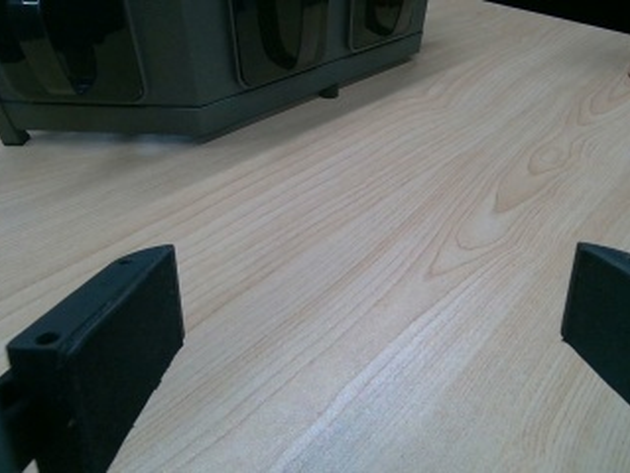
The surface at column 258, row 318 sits 19.0 centimeters from the camera.
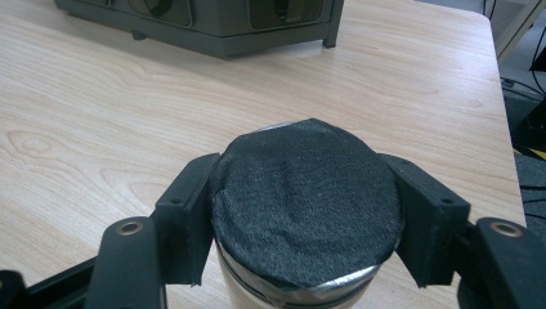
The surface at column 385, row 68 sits 34.2 centimeters from the camera.
